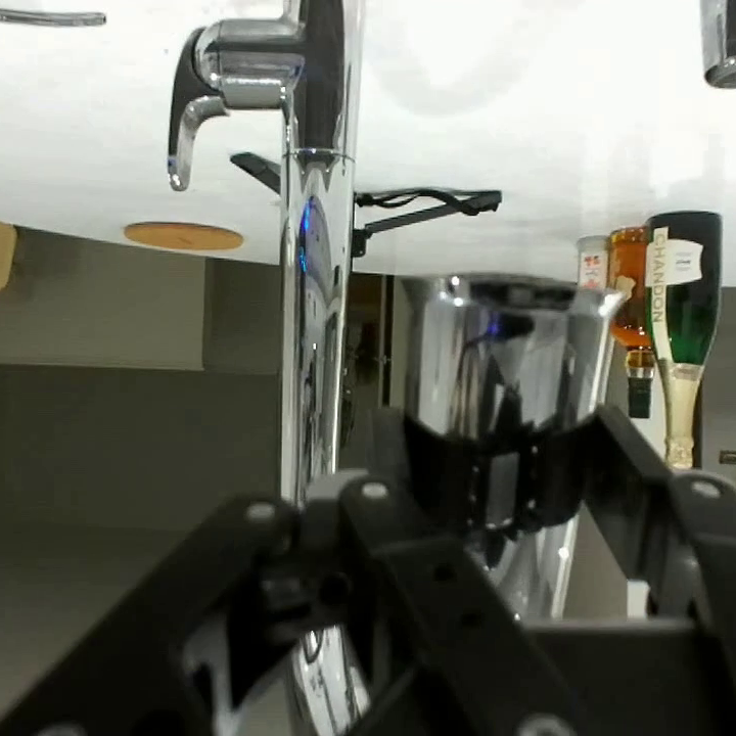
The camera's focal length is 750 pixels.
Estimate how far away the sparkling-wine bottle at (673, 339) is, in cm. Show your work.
Real span ≈ 7.8 cm
Edges: (652, 339), (713, 340)
Span in the image = √((713 - 652)² + (340 - 339)²) = 61 px
Depth = focal length × real span / span in the image = 750 × 7.8 / 61 = 95.9 cm
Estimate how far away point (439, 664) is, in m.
0.08
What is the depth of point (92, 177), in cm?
91.0
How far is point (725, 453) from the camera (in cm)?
307.6
